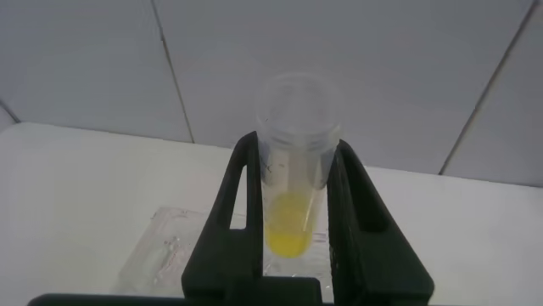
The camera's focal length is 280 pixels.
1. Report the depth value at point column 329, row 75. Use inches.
13.4 in or so.
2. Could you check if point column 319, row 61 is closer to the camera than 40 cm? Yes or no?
yes
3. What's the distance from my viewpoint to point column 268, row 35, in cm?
Estimated at 32.2 cm.
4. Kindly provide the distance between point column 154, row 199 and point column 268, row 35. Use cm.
26.9 cm
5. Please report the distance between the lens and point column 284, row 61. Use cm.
The depth is 34.0 cm.
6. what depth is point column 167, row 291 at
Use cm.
Depth: 29.5 cm.
